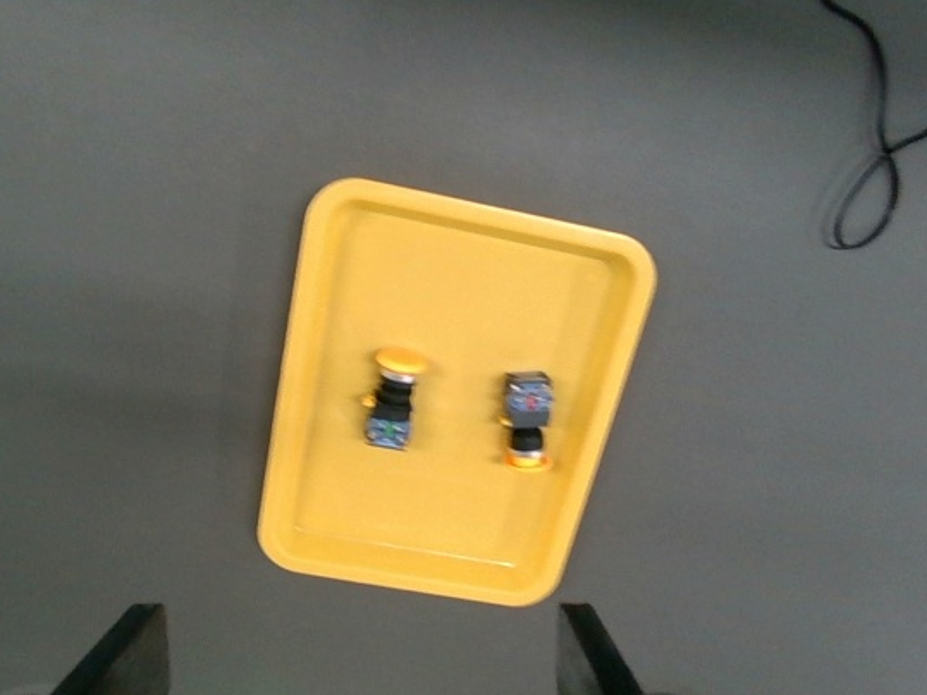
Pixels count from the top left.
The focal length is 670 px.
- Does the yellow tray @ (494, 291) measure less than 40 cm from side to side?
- yes
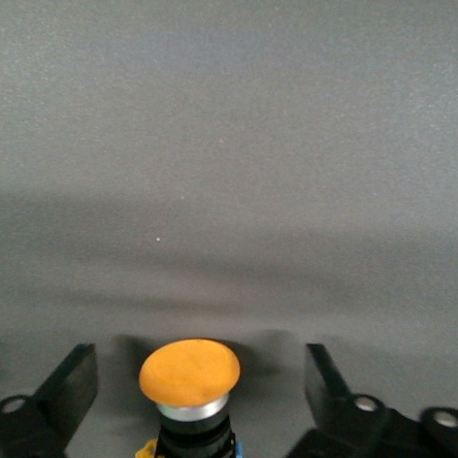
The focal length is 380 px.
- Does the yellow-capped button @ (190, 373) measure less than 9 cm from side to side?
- yes
